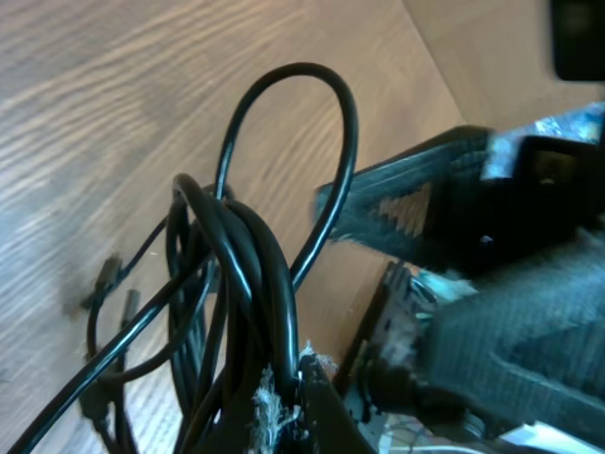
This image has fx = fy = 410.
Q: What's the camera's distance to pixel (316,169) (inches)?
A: 18.4
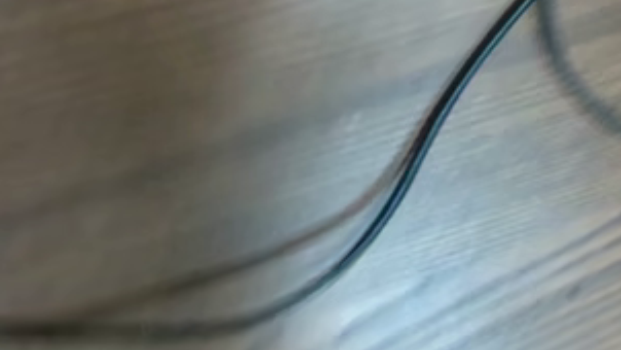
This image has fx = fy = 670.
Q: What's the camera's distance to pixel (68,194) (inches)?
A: 10.7
